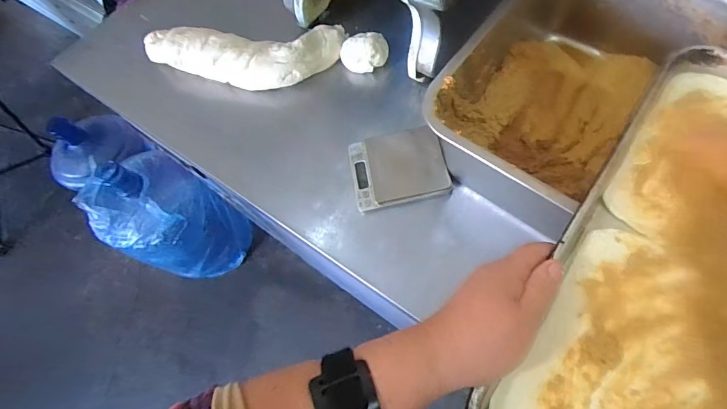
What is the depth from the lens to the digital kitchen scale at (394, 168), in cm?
58.3
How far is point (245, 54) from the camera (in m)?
0.648
